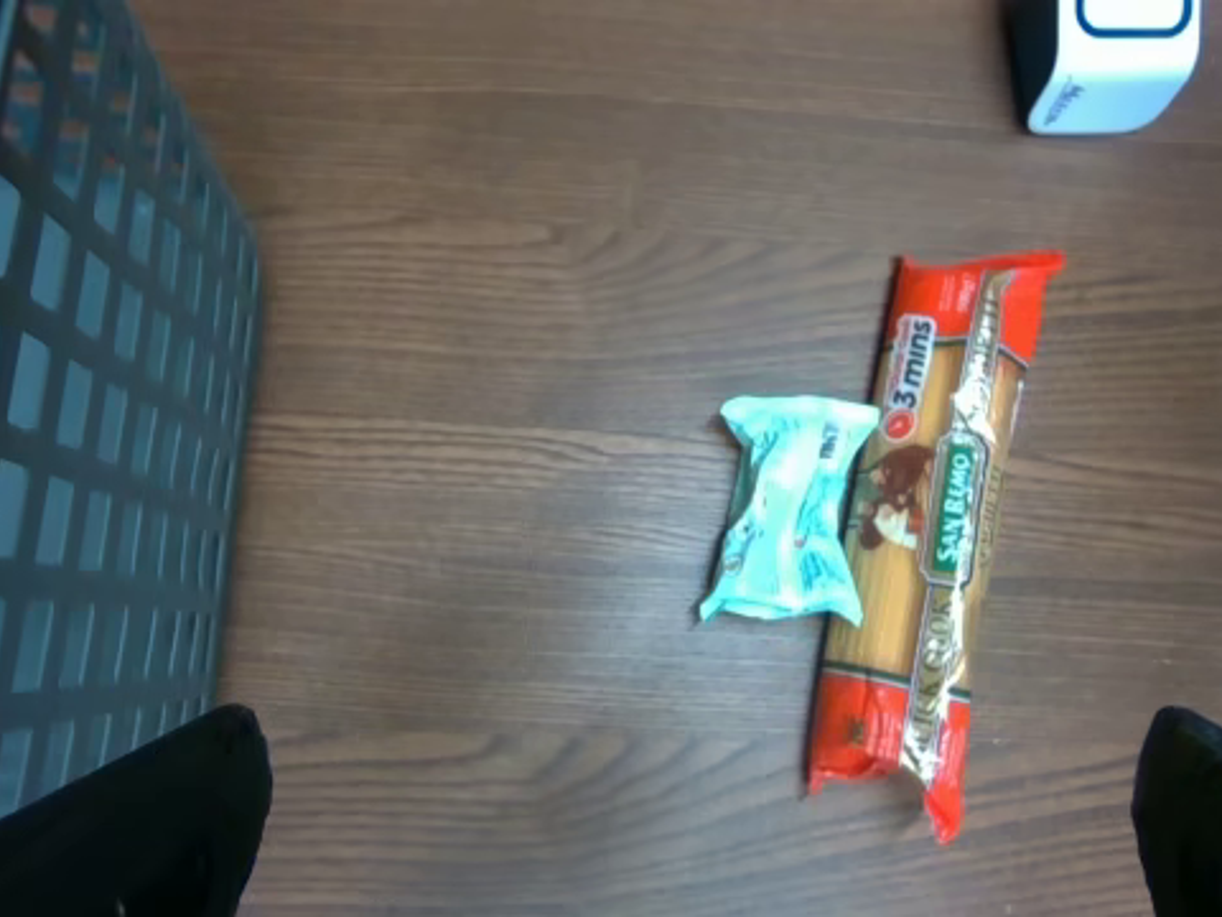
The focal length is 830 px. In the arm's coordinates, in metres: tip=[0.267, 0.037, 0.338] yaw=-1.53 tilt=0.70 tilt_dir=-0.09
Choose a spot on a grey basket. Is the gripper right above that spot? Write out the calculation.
Grey basket: at (64, 271)
Where the gripper would land: (613, 678)
Offset right in the image ≈ -0.179 m
Offset up in the image ≈ 0.125 m
Image right, in the arm's axes = (cos(yaw), sin(yaw)) = (cos(-1.53), sin(-1.53)) = (0.041, -0.999)
Image up, in the arm's axes = (-sin(yaw), cos(yaw)) = (0.999, 0.041)
Move = offset right × image right + offset up × image up = -0.179 × (0.041, -0.999) + 0.125 × (0.999, 0.041) = (0.118, 0.184) m
Goal = tip + move = (0.267, 0.037) + (0.118, 0.184) = (0.385, 0.221) m
Distance to move = √(0.118² + 0.184²) = 0.219 m
Lined up (within 0.02 m)? 0.219 ≥ 0.02, so no
